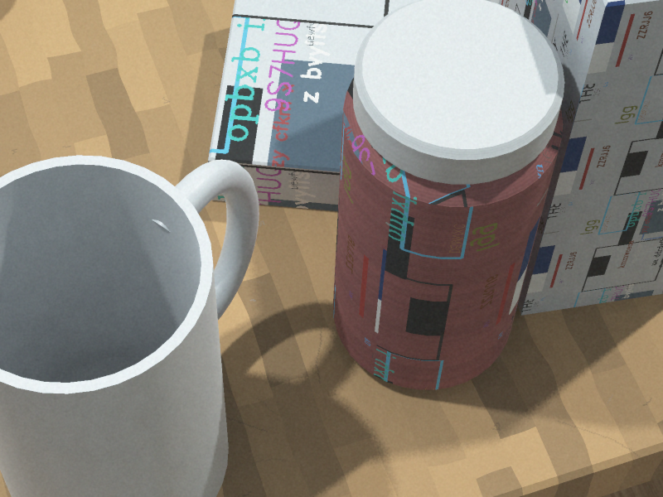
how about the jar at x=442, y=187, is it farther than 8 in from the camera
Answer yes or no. yes
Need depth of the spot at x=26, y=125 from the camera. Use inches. About 21.1 in.
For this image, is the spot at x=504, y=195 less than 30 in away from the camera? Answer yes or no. yes
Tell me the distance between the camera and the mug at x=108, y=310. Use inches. 17.9 in, roughly.
